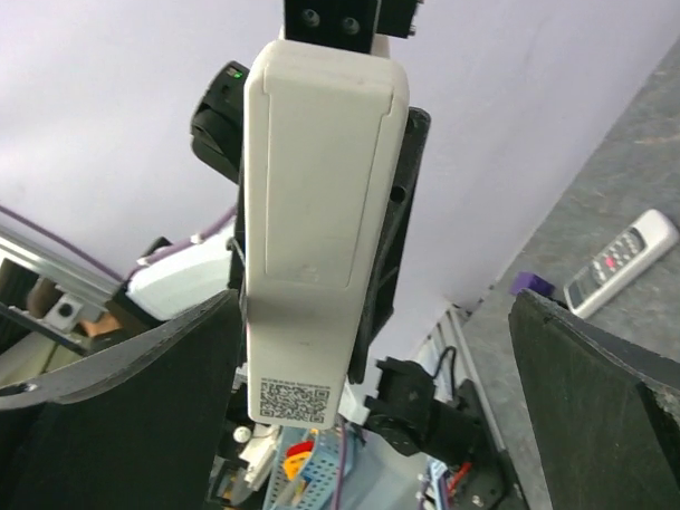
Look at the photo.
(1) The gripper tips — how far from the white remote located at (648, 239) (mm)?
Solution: 423 mm away.
